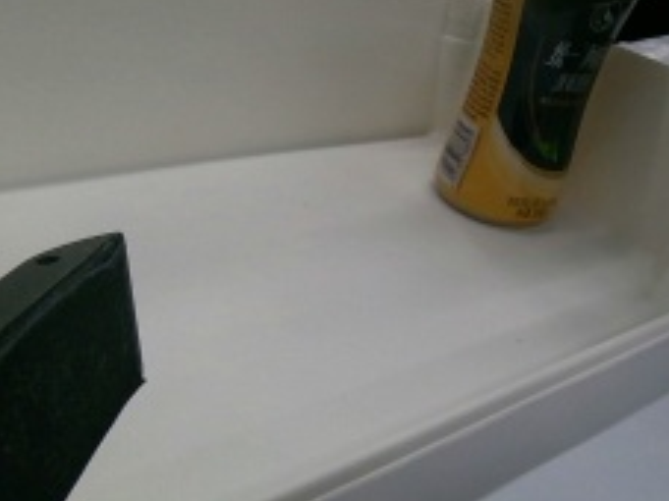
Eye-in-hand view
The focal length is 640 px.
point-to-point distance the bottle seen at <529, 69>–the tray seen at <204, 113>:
146 mm
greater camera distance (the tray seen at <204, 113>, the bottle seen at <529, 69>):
the tray
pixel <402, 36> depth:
334 mm
